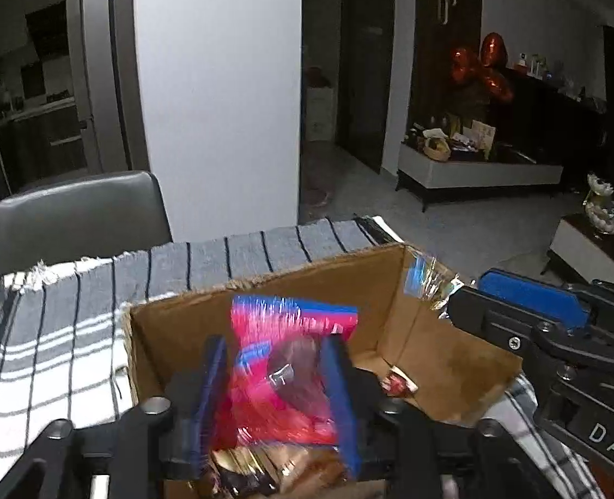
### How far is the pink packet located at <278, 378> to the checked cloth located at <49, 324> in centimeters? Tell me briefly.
Best guess: 42.3 centimetres.

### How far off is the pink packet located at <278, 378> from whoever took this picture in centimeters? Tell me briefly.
Somewhere near 11.3 centimetres.

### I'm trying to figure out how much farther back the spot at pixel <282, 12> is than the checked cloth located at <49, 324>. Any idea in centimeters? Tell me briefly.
Roughly 64.0 centimetres farther from the camera.

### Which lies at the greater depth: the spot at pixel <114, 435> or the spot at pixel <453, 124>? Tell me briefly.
The spot at pixel <453, 124> is the farther one.

